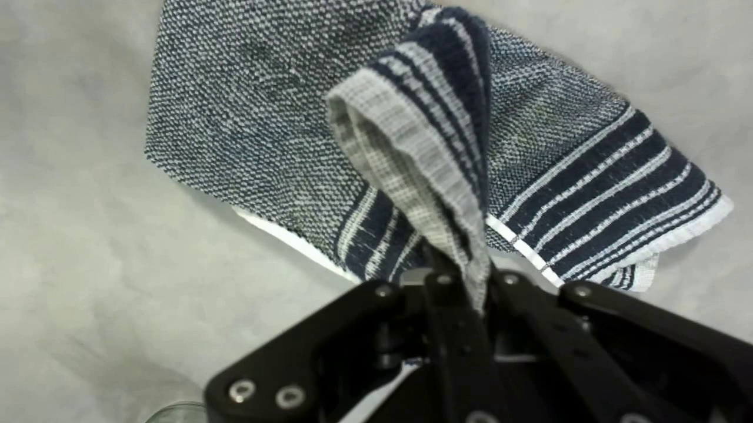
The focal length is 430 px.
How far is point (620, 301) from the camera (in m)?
0.12
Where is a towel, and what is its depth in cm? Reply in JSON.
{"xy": [571, 190], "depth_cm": 31.7}
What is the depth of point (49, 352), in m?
0.34
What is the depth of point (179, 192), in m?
0.31
